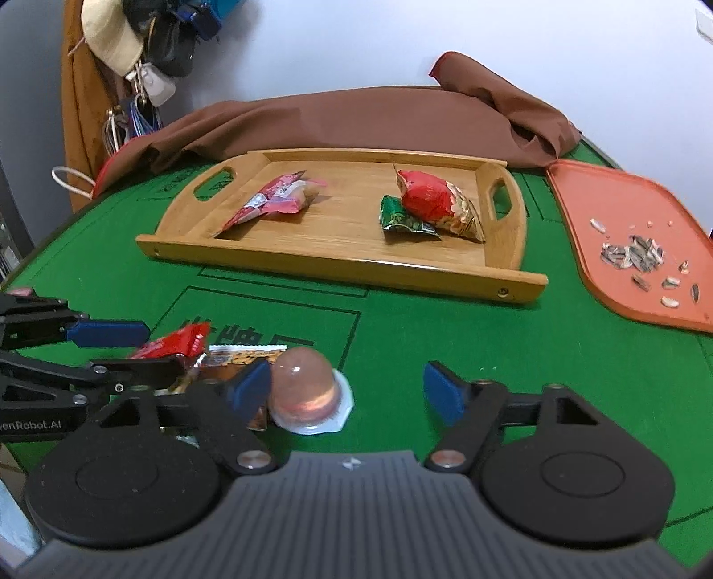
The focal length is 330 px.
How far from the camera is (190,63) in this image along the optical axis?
2.446 feet

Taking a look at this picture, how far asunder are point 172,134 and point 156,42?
0.41m

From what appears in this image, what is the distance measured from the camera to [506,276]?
0.688 feet

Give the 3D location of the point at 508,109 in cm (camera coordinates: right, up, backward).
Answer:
(28.6, 31.8, -50.0)

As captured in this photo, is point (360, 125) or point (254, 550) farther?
point (360, 125)

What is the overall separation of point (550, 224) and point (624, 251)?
3.56 inches

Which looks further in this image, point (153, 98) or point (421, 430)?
point (153, 98)

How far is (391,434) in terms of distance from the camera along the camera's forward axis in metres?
0.16

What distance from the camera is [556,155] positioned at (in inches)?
15.49

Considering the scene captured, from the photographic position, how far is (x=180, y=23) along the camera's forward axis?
1.897 feet

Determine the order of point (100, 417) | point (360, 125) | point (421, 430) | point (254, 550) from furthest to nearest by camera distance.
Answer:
point (360, 125)
point (421, 430)
point (100, 417)
point (254, 550)

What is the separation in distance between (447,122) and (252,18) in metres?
0.82

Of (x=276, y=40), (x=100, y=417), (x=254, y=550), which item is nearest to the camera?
(x=254, y=550)

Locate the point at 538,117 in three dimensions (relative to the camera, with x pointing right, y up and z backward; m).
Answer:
(0.320, 0.285, -0.454)

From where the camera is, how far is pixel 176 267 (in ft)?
0.97

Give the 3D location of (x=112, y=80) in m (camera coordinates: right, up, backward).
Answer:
(-0.768, 0.653, -0.707)

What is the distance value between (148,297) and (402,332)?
226 mm

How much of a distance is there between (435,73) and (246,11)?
0.67 metres

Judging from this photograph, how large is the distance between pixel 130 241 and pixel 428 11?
35.91 inches

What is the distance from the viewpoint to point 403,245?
276 mm

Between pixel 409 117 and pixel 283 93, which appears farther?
pixel 283 93

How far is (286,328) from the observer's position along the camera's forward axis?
0.745 feet

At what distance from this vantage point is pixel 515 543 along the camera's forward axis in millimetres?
33
